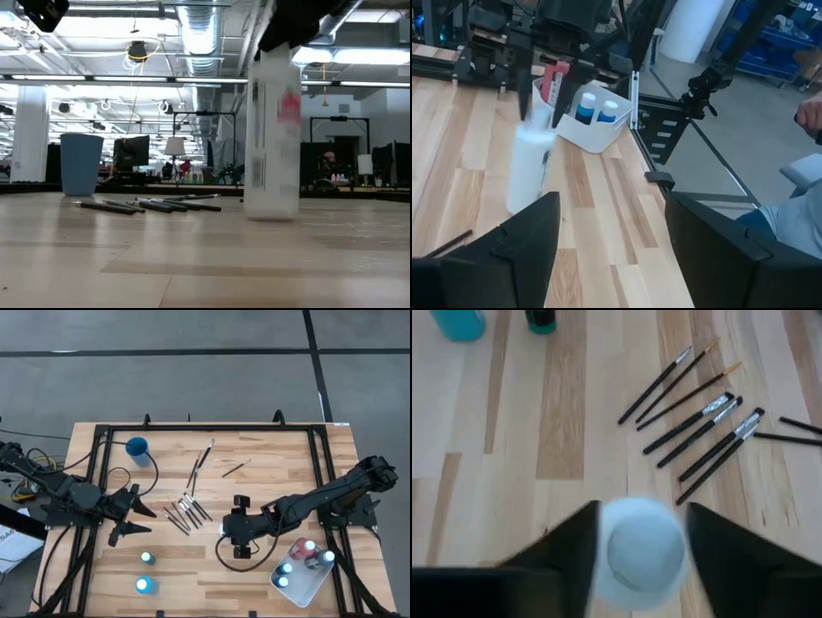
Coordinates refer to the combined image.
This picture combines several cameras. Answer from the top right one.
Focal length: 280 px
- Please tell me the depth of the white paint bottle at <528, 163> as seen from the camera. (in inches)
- 13.0 inches
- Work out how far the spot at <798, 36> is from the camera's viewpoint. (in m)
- 4.691 metres
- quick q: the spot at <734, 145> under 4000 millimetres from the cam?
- yes
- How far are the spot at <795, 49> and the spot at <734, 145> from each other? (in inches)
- 122.3 inches
